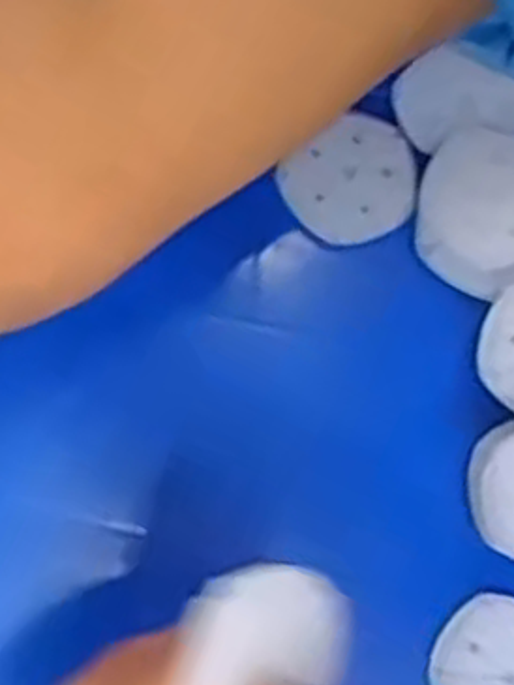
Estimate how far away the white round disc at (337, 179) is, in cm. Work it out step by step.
Opposite edges: (299, 224), (407, 141)
Real span ≈ 3.9 cm
Span in the image = √((407 − 299)² + (224 − 141)²) = 136 px
Focal length ≈ 1170 px
Distance = focal length × real span / span in the image = 1170 × 3.9 / 136 = 33.6 cm
